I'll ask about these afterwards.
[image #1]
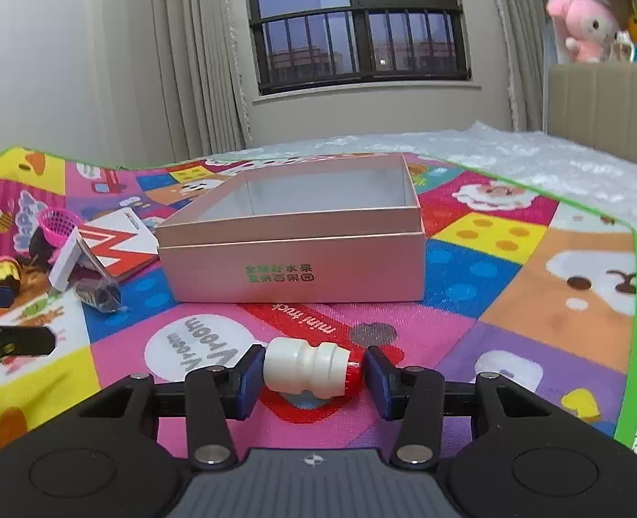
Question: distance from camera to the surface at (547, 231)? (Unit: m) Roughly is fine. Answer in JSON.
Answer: {"estimate_m": 0.3}

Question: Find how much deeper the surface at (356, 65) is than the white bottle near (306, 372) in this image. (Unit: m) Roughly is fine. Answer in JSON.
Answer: {"estimate_m": 1.9}

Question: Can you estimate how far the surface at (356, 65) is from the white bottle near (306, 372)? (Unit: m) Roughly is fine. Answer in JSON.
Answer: {"estimate_m": 2.3}

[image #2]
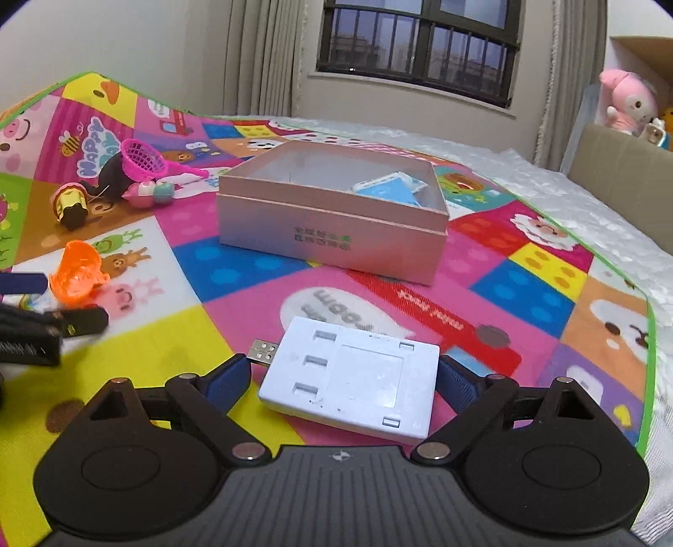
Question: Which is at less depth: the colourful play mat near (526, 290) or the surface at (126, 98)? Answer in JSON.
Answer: {"estimate": "colourful play mat near (526, 290)"}

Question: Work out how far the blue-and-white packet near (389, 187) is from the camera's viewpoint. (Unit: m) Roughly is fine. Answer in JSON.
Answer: {"estimate_m": 0.3}

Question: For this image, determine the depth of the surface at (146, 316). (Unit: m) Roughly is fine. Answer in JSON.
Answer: {"estimate_m": 0.2}

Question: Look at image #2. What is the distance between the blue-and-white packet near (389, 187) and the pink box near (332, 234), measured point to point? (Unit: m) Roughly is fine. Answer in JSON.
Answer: {"estimate_m": 0.1}

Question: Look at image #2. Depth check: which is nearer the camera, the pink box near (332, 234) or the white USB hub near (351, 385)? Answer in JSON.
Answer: {"estimate": "white USB hub"}

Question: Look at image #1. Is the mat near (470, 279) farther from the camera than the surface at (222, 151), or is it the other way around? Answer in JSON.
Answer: {"estimate": "surface at (222, 151)"}

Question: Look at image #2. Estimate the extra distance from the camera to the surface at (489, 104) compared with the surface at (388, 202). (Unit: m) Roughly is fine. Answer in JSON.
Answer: {"estimate_m": 1.5}

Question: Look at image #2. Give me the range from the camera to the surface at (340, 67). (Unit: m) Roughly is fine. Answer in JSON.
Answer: {"estimate_m": 1.8}

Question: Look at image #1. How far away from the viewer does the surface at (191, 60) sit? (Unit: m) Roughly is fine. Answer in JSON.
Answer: {"estimate_m": 1.8}

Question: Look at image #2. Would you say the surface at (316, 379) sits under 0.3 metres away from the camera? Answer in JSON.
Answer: {"estimate": true}

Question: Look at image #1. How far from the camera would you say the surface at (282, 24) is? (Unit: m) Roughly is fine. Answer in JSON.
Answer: {"estimate_m": 1.9}

